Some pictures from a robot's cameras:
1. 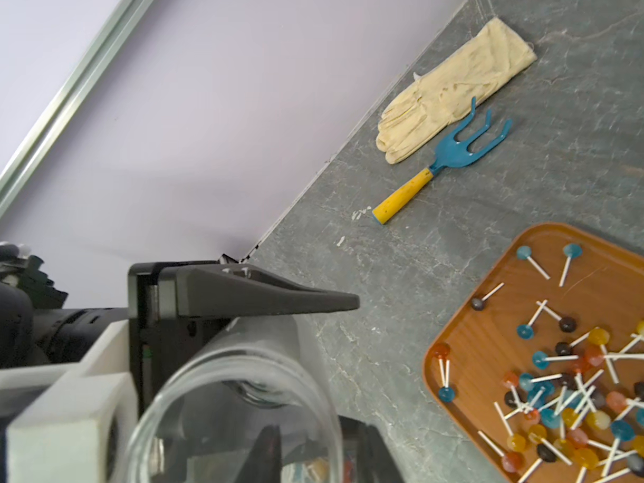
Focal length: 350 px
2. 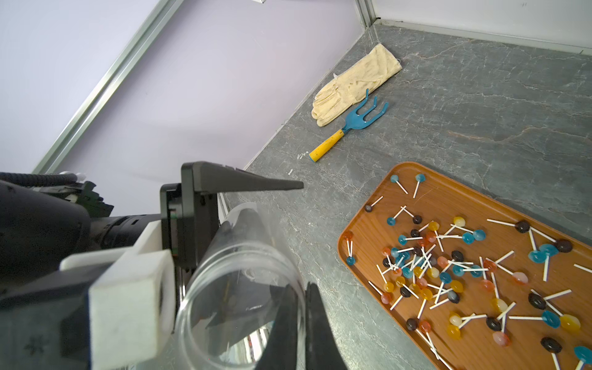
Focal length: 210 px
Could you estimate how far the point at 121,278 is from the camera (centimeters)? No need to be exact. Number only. 7
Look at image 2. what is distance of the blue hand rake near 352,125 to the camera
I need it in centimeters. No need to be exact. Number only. 51
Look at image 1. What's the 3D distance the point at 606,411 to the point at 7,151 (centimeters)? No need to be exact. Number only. 80
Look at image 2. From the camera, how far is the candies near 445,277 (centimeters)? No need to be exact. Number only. 30
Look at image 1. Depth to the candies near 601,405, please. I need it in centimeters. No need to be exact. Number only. 30
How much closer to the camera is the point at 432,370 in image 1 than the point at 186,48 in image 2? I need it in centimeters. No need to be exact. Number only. 10
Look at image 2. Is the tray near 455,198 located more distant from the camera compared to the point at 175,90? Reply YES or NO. NO
